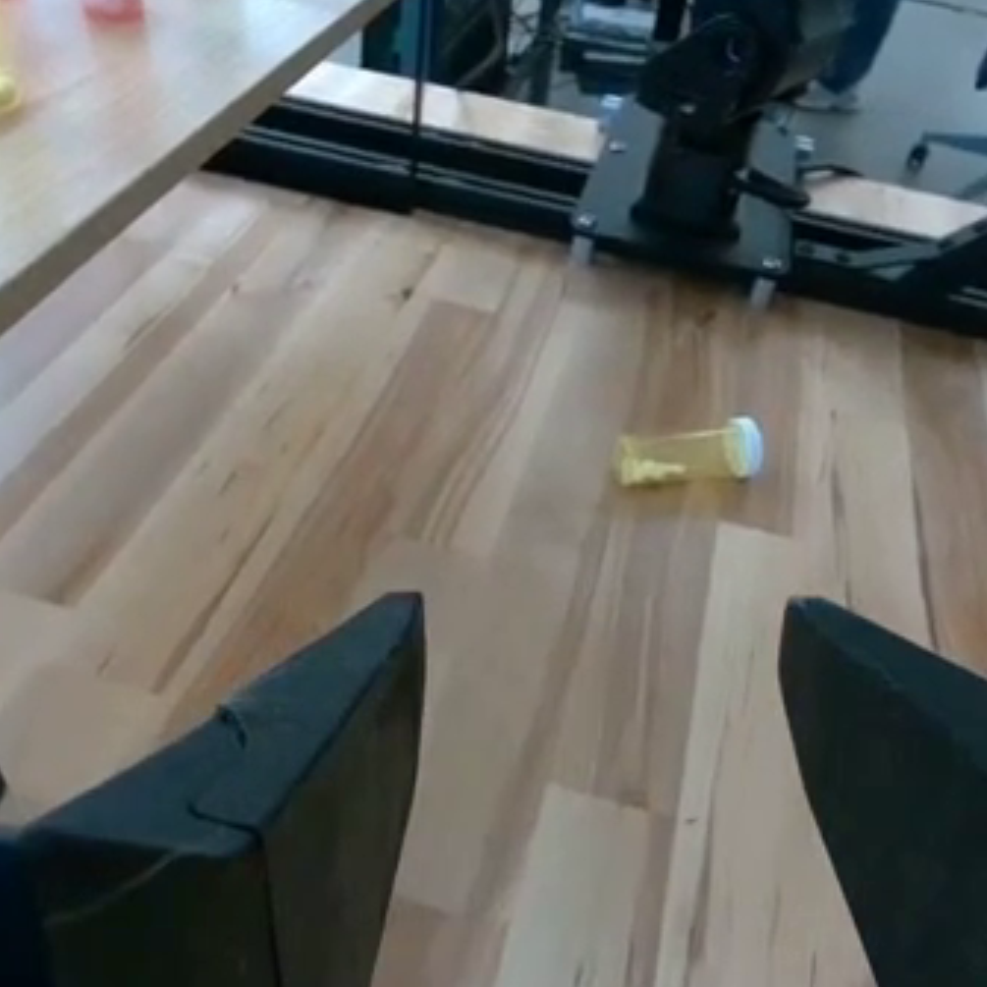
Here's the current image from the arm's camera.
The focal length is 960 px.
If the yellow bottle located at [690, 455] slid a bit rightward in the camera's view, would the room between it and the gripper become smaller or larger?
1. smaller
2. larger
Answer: 2. larger
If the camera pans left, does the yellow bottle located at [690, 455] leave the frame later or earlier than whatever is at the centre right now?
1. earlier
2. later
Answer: 1. earlier
